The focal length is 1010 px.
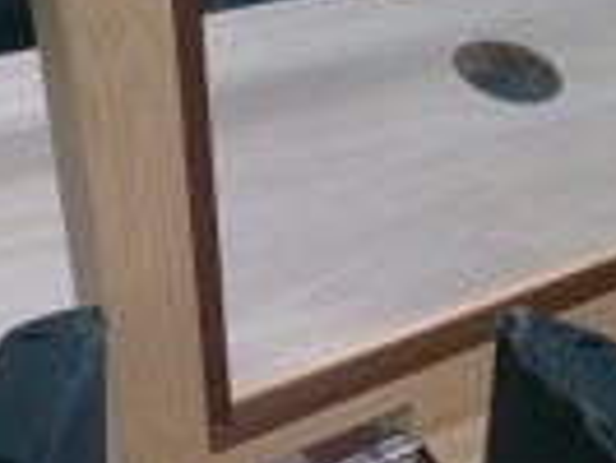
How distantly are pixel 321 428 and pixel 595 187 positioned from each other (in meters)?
0.086

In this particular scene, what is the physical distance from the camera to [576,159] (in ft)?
0.752

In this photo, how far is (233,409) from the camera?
18.9cm

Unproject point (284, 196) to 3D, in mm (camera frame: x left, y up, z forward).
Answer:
(5, 6, 185)

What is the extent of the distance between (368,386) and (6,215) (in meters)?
0.190

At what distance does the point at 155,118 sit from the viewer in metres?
0.154

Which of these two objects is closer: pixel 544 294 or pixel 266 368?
pixel 266 368

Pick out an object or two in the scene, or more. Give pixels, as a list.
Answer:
- upright glass-paned wooden lid [127, 136]

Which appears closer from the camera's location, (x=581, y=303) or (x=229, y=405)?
(x=229, y=405)

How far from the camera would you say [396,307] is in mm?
208

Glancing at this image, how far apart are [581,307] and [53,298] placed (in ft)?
0.558

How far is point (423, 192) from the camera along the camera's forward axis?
8.05 inches

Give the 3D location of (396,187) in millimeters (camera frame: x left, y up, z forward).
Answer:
(-17, 8, 199)

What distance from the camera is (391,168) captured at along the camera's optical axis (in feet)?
0.648

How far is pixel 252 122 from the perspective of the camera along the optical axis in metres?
0.174

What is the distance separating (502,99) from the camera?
0.210m

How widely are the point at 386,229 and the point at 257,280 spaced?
0.099 ft

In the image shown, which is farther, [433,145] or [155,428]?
[433,145]
